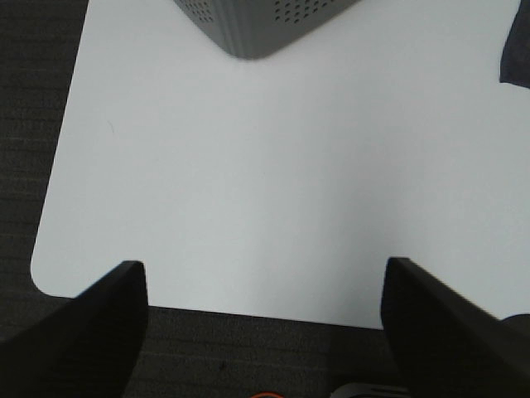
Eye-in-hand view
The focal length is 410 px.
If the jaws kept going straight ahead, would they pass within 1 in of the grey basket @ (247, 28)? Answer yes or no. No
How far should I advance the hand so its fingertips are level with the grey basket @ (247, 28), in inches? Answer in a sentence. Along where the gripper points, the separation between its tips and the grey basket @ (247, 28) is 11.1 in.
